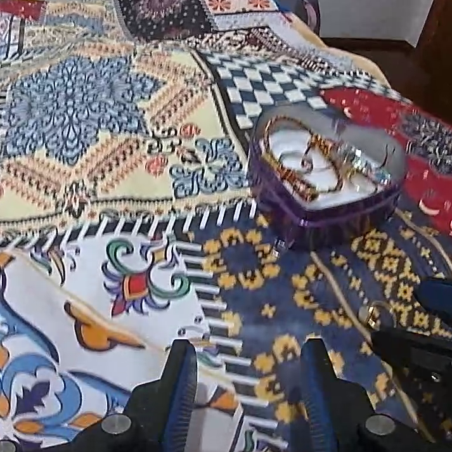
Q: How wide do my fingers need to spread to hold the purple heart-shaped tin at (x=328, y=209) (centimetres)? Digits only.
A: 9.0
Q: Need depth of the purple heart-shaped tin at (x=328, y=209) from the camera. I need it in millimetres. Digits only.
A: 195
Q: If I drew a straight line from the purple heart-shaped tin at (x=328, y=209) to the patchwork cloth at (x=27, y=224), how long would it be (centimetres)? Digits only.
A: 16.3
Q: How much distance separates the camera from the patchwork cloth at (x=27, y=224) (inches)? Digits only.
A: 7.5
